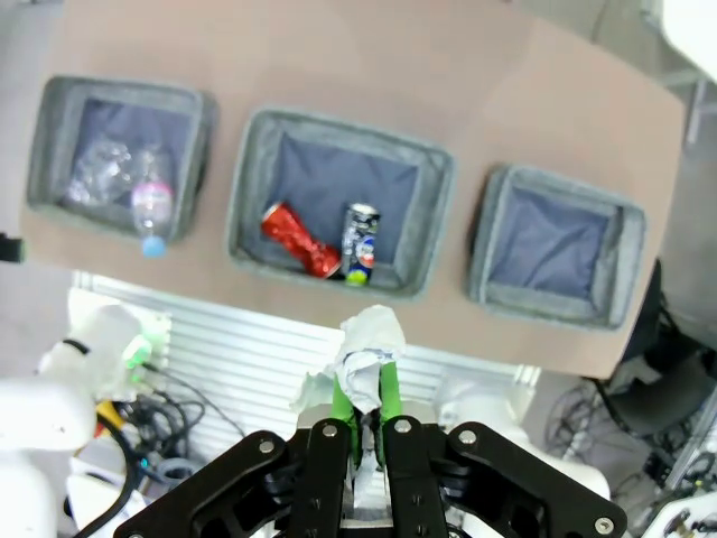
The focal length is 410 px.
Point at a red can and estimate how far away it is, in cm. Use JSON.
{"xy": [282, 224], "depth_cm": 56.0}
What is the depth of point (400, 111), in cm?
57.8
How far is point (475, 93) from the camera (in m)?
0.576
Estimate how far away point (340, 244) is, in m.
0.619
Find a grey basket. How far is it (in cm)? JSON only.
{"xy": [319, 165], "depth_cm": 58.5}
